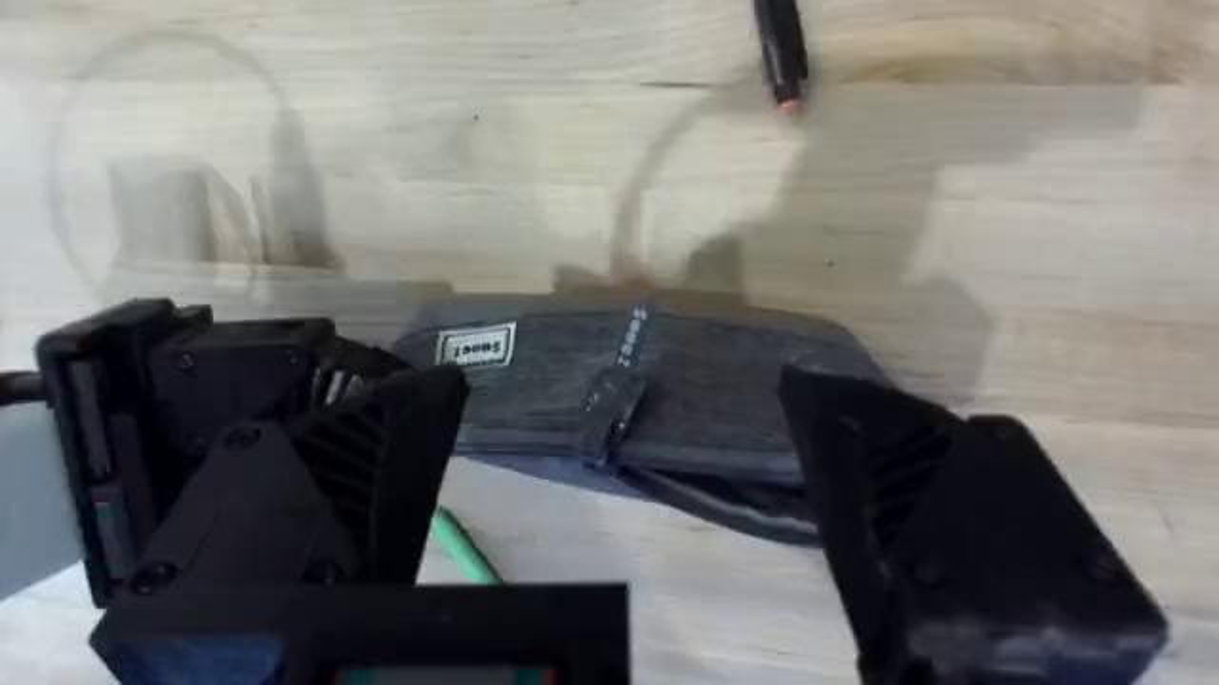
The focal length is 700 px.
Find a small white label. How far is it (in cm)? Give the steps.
Pixel: (467, 345)
Edges: (436, 347), (514, 343)
Apparent size = √((514 − 436)² + (347 − 343)²) = 78 px
Actual size ≈ 3.5 cm
Depth = focal length × actual size ÷ apparent size = 700 × 3.5 ÷ 78 = 31.4 cm
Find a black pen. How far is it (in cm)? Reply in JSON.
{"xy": [785, 58], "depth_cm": 28.3}
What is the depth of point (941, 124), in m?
0.28
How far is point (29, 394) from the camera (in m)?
0.24
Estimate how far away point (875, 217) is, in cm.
29.7
